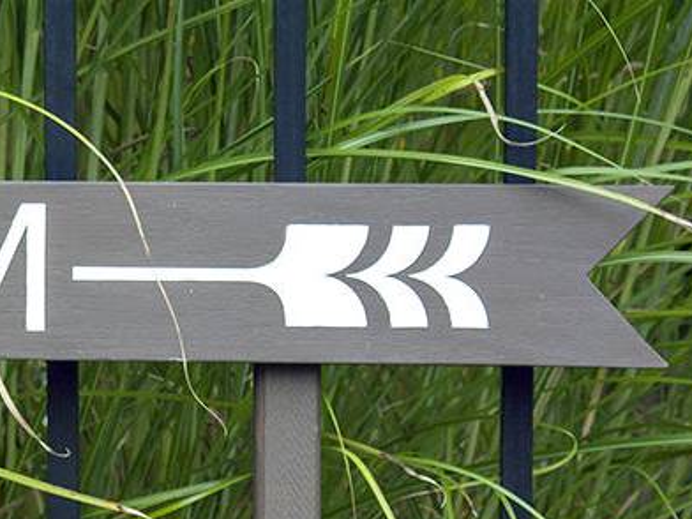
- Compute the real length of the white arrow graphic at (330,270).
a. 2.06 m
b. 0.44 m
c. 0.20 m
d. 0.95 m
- c
